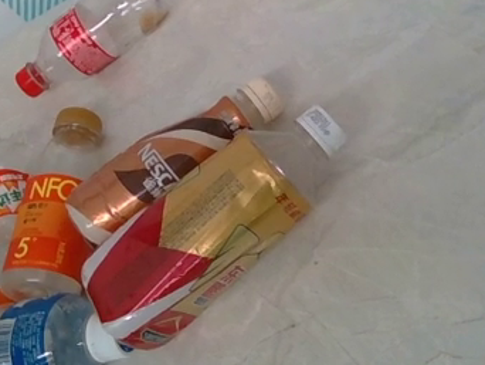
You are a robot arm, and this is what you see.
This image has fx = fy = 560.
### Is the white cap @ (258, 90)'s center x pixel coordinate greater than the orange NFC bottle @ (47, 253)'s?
yes

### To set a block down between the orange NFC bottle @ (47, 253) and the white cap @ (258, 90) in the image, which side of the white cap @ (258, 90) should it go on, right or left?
left

